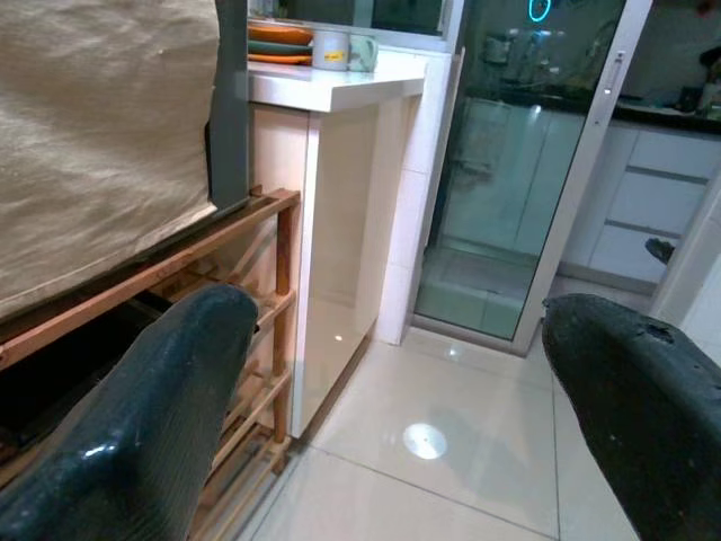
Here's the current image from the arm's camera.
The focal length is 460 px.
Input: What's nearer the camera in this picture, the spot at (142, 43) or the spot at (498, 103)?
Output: spot at (142, 43)
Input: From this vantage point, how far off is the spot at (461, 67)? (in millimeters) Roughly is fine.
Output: 1132
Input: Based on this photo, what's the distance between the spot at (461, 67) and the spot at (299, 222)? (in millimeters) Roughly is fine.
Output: 661
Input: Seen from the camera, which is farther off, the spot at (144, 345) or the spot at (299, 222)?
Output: spot at (299, 222)
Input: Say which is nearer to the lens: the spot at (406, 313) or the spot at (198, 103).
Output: spot at (198, 103)
